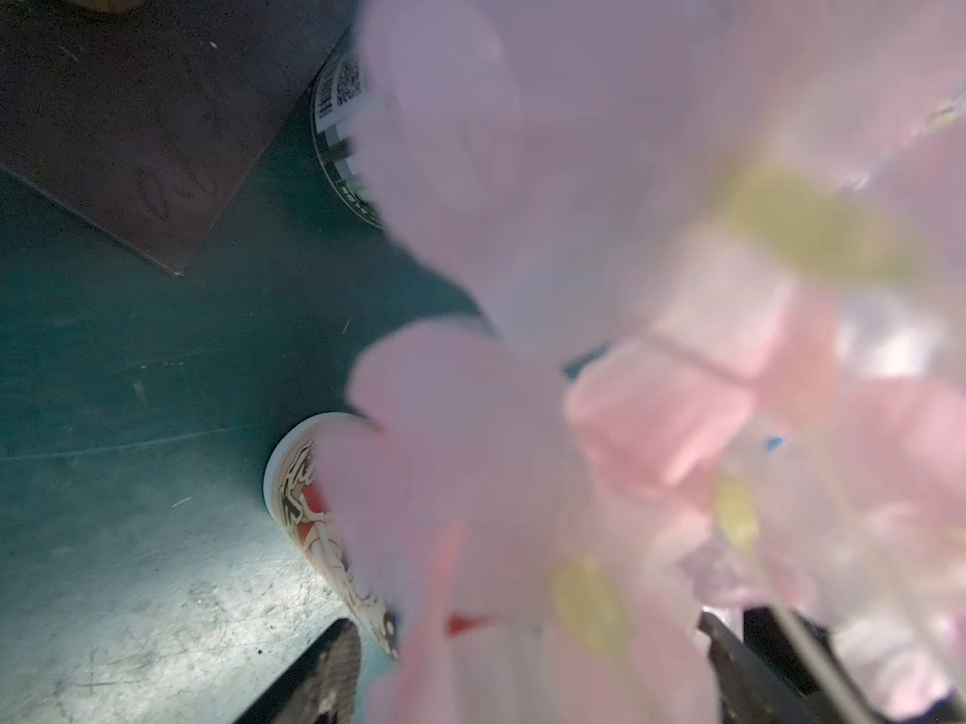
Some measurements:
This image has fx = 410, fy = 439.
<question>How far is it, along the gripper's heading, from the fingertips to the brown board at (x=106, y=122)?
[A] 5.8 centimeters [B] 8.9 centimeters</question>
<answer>B</answer>
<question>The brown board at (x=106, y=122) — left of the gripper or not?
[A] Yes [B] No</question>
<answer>A</answer>
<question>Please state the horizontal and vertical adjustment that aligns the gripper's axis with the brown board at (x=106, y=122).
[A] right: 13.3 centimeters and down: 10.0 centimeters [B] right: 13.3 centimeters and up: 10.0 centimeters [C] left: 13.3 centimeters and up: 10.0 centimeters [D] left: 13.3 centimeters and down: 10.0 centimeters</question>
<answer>C</answer>
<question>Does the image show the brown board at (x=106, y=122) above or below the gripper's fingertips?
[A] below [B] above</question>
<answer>B</answer>
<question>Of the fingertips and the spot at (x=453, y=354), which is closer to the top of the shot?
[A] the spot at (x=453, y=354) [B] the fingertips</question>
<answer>A</answer>
